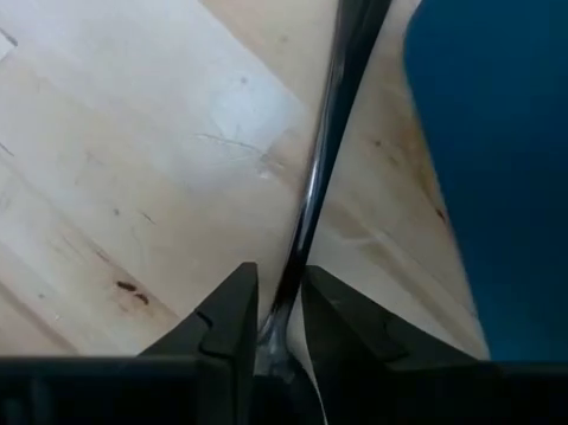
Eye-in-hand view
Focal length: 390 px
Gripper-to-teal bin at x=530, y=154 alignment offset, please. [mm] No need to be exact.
right: 76 millimeters; up: 32 millimeters
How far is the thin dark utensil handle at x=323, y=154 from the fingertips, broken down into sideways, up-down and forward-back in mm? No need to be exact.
right: 12 millimeters; up: 33 millimeters; forward: 16 millimeters
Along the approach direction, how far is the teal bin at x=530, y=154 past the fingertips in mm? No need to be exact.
19 millimeters
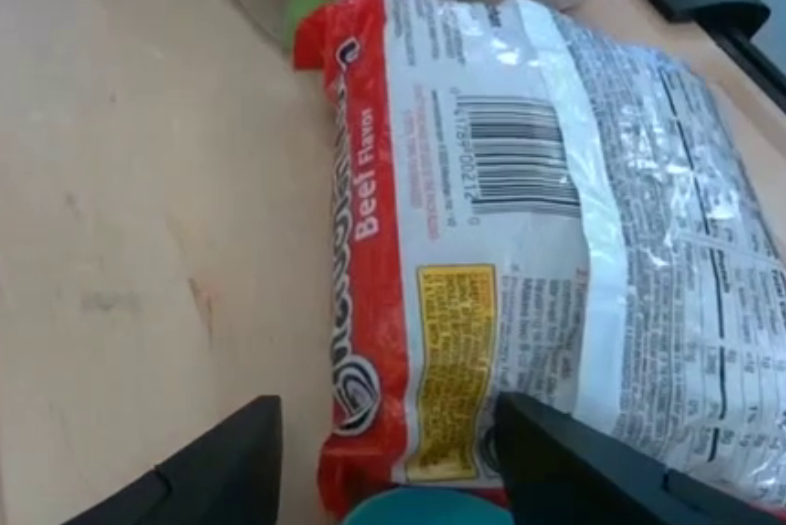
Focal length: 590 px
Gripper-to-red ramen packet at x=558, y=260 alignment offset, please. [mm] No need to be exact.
right: 27 millimeters; up: 30 millimeters
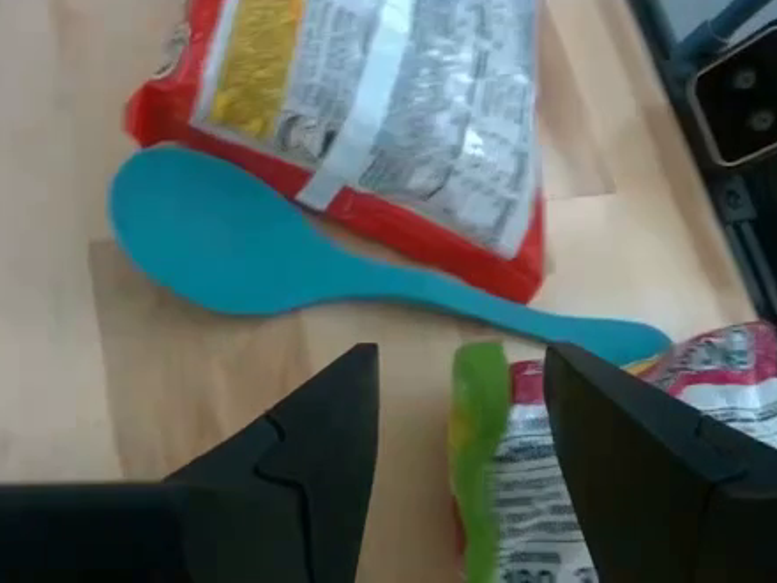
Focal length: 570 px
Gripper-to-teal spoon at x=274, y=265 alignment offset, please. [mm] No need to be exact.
left: 45 millimeters; up: 9 millimeters
